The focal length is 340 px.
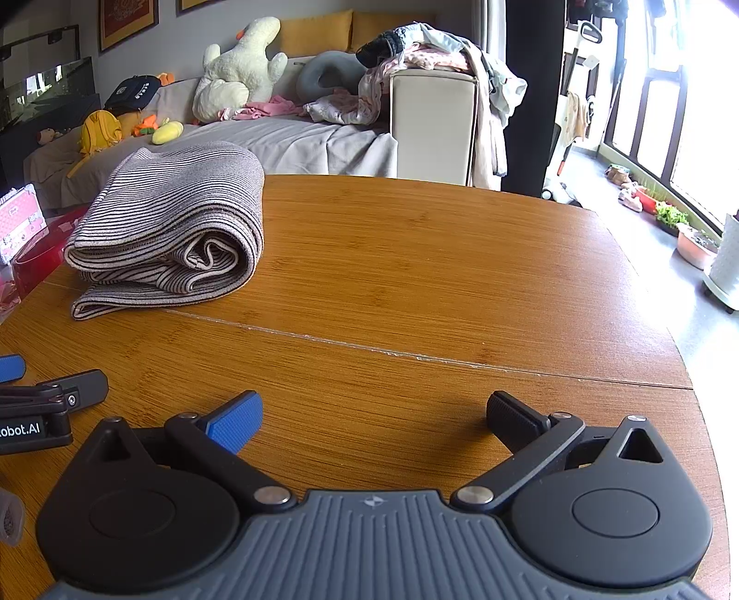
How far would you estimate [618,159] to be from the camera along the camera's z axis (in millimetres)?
2521

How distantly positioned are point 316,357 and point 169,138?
60.32 inches

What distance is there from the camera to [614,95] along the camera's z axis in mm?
2478

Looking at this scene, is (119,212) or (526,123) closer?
(119,212)

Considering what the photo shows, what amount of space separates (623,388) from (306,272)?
0.702 feet

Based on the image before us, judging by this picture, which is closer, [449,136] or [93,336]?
[93,336]

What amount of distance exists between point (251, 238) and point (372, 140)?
819 mm

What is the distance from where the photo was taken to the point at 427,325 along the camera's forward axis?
19.2 cm

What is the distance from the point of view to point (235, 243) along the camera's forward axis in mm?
195

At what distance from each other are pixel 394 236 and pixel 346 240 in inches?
1.51

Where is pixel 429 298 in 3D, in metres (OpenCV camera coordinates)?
(0.034, -0.009, 0.210)

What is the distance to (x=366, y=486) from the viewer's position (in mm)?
122

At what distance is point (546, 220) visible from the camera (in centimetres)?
30.3

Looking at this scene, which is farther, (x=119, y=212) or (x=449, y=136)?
(x=449, y=136)

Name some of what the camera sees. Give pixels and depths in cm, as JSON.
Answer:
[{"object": "striped garment", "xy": [175, 231], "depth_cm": 18.1}]

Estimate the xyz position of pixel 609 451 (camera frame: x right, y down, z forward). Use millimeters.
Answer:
(56, 33, 62)

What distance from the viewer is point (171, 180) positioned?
8.69 inches

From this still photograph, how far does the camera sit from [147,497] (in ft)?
0.16
